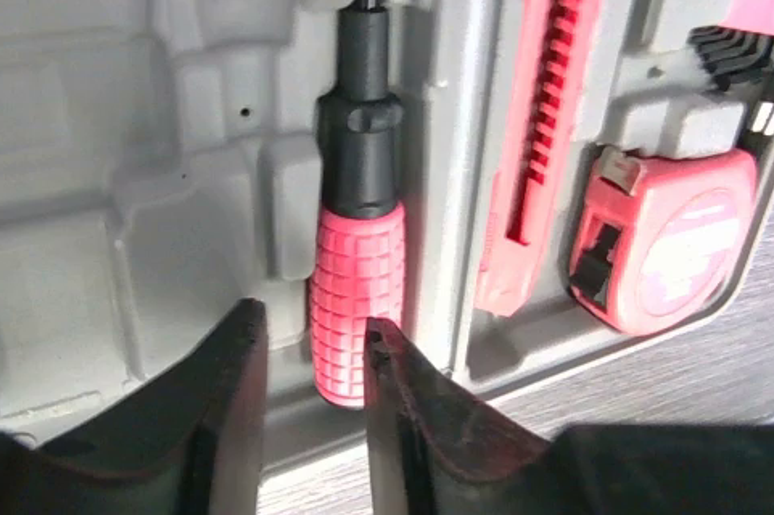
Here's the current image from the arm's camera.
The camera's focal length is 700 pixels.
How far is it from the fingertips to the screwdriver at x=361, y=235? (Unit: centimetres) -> 2.3
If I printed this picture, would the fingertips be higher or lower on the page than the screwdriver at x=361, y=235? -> lower
